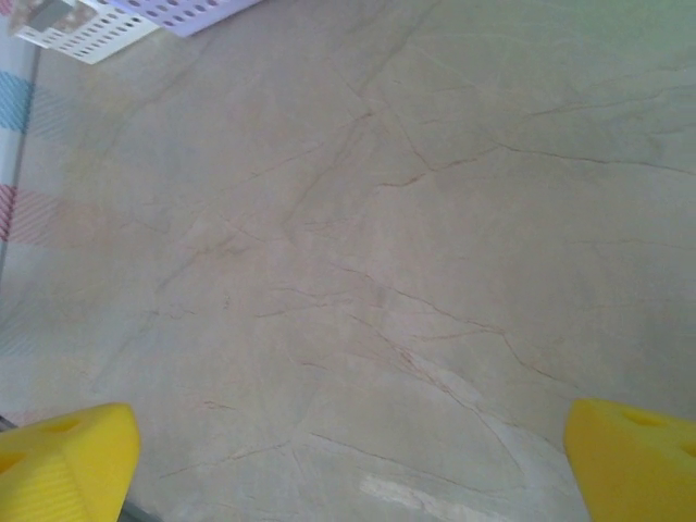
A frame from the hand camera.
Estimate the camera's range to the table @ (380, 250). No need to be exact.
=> 23 centimetres.
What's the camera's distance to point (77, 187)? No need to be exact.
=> 49 centimetres.
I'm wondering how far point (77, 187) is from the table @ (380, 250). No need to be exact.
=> Best guess: 43 centimetres.
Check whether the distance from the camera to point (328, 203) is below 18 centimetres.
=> Nope
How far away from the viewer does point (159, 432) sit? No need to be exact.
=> It's about 33 centimetres away.
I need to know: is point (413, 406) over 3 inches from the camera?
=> Yep
